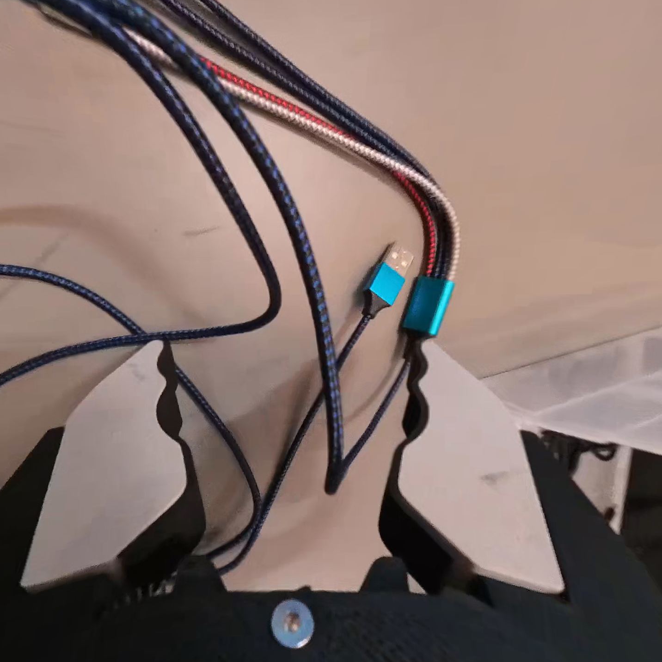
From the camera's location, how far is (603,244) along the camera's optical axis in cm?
23.0

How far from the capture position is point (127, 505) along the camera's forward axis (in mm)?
63

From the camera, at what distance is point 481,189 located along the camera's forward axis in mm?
191

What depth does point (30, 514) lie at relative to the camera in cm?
5.9

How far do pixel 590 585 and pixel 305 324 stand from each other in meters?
0.125

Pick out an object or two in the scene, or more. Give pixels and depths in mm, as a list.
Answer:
- teal USB-A plug (389, 279): 171 mm
- larger teal connector (427, 305): 178 mm

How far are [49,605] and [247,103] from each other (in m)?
0.156

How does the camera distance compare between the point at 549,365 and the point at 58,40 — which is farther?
the point at 549,365

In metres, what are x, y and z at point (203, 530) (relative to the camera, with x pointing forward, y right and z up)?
(0.068, -0.025, -0.040)

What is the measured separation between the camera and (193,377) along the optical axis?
14.9 cm

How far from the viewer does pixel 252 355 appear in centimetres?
15.8

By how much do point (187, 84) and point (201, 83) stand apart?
2.85 inches

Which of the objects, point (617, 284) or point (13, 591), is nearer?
point (13, 591)

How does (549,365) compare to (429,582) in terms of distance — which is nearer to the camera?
(429,582)

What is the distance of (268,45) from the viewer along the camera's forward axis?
0.139m

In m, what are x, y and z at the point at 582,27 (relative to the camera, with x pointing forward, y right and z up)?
(0.198, 0.113, 0.137)

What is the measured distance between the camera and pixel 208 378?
0.151 m

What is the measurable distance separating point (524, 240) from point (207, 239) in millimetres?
158
